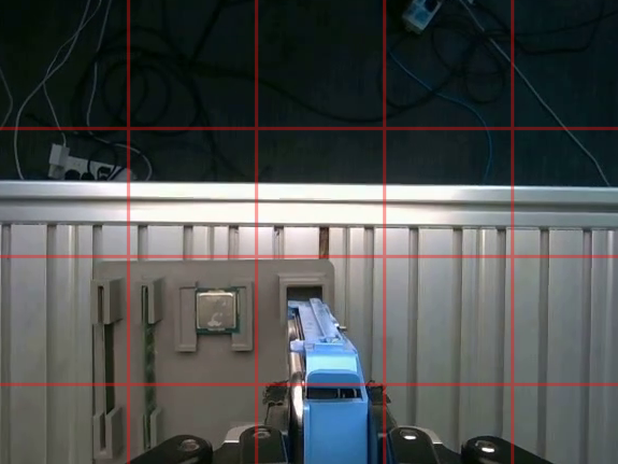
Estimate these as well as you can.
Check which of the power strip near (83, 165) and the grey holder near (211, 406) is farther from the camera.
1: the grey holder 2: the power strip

2

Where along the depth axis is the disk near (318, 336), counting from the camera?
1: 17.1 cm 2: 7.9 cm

1

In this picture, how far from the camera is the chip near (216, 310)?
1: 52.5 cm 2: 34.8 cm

2

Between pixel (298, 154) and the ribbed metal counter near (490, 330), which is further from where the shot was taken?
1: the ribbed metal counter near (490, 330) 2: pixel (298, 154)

2

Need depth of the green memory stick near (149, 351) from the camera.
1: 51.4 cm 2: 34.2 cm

2

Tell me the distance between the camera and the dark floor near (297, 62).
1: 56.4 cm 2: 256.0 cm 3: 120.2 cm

3

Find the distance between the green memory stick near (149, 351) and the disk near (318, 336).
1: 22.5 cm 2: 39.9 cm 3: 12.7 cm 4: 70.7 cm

1

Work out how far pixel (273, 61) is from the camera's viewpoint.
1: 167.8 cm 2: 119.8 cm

2

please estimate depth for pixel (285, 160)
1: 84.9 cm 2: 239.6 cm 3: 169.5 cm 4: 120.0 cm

4

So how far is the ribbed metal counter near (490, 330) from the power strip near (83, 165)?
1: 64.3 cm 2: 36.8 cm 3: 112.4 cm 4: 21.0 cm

3

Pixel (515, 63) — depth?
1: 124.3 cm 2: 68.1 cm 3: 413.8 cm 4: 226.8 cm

1

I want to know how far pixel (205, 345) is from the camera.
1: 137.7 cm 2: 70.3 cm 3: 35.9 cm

3

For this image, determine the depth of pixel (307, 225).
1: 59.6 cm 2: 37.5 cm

2

